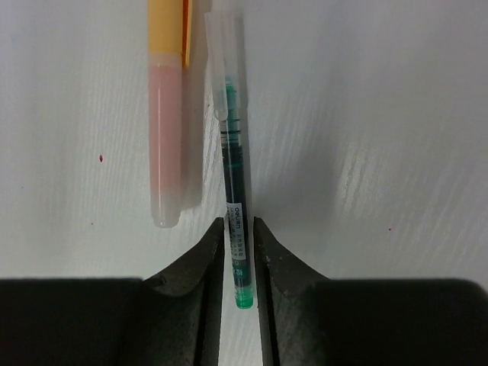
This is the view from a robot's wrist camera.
### How far is the pen near x=168, y=15 from the end effector fingertips? [meters]
0.100m.

